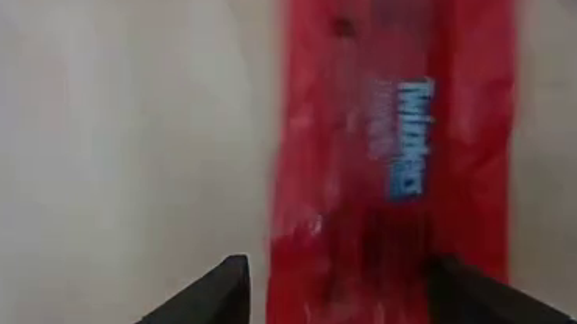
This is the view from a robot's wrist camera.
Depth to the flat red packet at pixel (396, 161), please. Approximately 10.8 cm.
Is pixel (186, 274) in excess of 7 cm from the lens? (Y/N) Y.
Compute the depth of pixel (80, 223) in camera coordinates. Approximately 12.3 cm.
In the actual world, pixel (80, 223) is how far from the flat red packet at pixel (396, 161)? Approximately 7.7 cm.
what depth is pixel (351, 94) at Approximately 11.0 cm.
